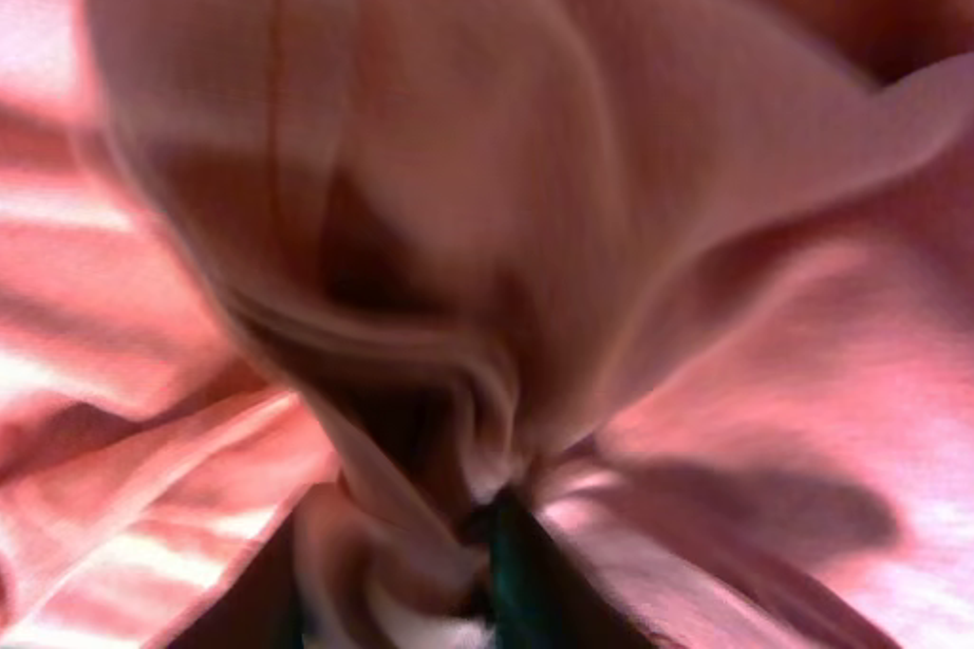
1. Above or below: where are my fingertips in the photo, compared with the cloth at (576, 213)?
In the photo, the fingertips are below the cloth at (576, 213).
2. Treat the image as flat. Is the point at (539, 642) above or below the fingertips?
In the image, the point at (539, 642) is below the fingertips.
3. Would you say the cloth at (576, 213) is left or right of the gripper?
I'm going with right.
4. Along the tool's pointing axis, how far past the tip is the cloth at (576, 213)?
The cloth at (576, 213) is 13 millimeters ahead.
